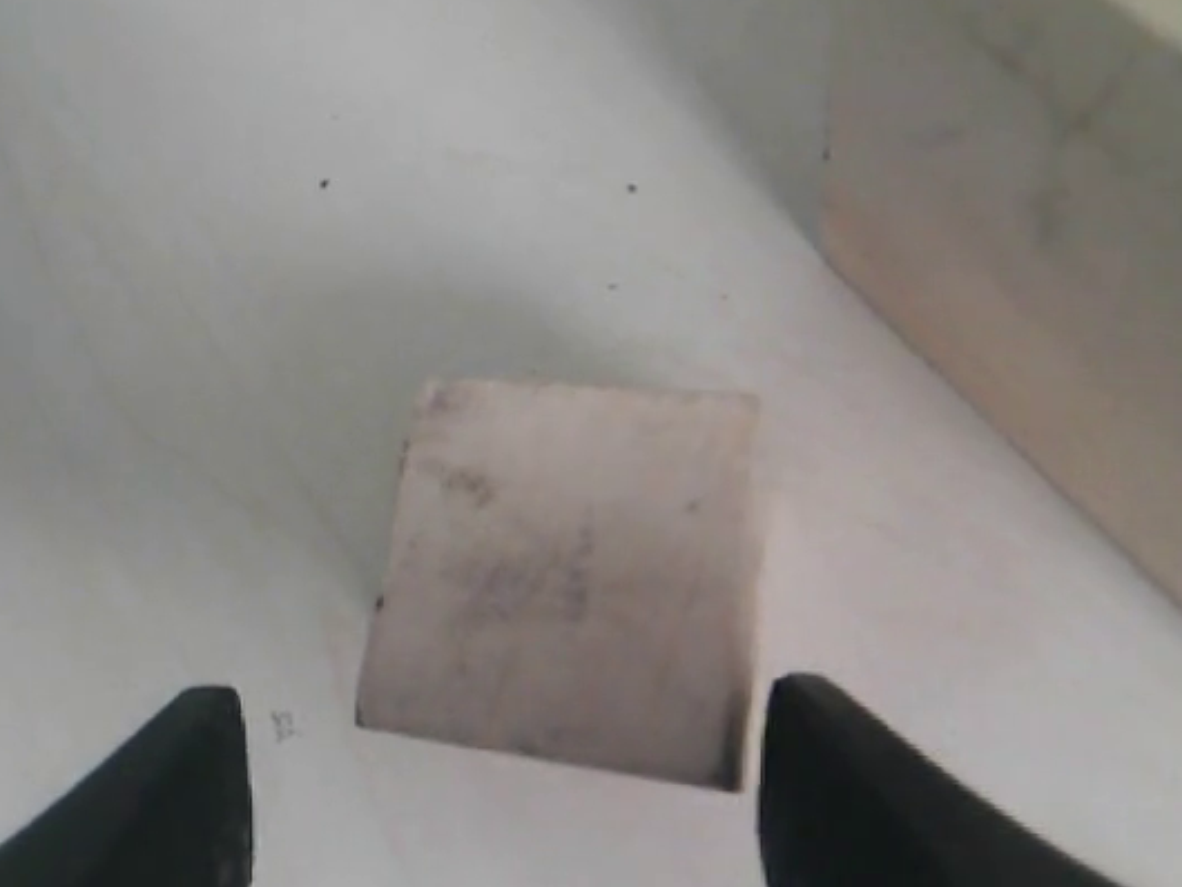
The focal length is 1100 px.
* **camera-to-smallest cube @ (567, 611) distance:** 0.112 metres.
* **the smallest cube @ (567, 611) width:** 0.038 metres.
